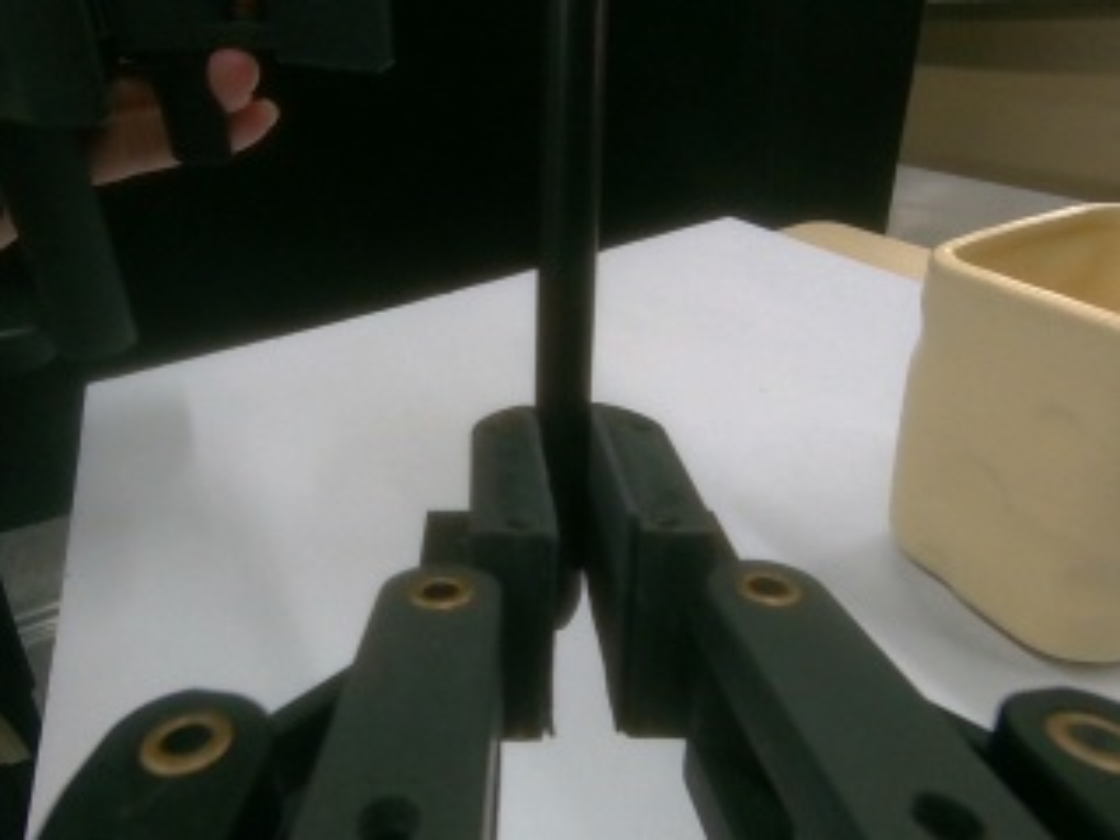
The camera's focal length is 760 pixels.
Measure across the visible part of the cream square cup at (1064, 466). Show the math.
Real size ~ 13.5 cm
Opposite edges: (1064, 211), (1064, 656)
Apparent size = 656 - 211 = 445 px
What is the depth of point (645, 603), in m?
0.072
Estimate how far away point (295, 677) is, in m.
0.259
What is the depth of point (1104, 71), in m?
1.303
